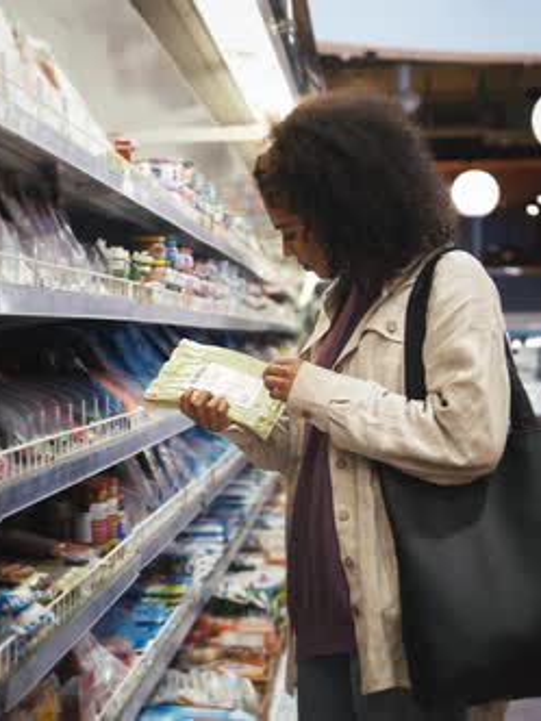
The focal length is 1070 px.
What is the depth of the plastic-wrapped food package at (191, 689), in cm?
289.5
